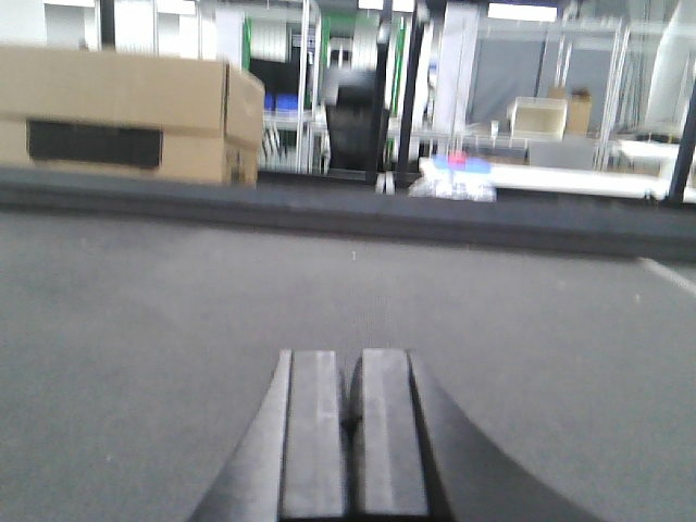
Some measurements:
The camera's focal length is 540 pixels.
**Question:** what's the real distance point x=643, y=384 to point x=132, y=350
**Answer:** About 46.7 centimeters

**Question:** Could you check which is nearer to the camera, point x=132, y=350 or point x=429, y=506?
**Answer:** Point x=429, y=506

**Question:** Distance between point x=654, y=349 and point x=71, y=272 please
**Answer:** About 67.9 centimeters

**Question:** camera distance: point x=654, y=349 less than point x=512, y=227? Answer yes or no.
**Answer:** Yes

